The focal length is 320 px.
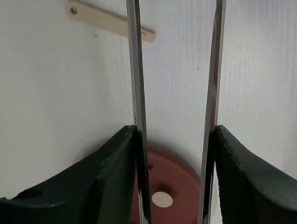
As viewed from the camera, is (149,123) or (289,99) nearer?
(289,99)

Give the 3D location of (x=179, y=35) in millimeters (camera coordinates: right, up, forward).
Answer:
(24, 59, 245)

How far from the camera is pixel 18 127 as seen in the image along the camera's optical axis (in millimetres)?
335

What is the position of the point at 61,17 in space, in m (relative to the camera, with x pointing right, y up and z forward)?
(-0.071, 0.077, 0.261)

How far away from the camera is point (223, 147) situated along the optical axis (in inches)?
4.77

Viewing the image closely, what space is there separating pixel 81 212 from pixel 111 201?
0.029 m

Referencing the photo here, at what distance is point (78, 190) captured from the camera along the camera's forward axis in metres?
0.079

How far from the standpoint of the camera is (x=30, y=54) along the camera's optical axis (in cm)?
28.6

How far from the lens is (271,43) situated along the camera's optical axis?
0.760 ft

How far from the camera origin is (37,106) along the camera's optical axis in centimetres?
31.5

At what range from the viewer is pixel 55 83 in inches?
11.65

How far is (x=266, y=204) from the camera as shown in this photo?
0.065 m

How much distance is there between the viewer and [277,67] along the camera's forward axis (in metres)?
0.240

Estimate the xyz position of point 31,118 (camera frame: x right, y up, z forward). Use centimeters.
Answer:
(-11.5, -0.6, 32.5)

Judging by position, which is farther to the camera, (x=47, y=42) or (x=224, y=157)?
(x=47, y=42)

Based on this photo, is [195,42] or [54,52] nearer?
[195,42]

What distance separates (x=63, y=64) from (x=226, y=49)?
0.141 meters

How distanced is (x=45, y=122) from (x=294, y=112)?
23.1 cm

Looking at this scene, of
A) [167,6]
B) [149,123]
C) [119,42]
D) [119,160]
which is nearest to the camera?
[119,160]

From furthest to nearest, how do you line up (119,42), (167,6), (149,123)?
(149,123) > (119,42) > (167,6)

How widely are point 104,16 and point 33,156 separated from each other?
0.182m

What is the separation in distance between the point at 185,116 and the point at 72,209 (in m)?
0.224
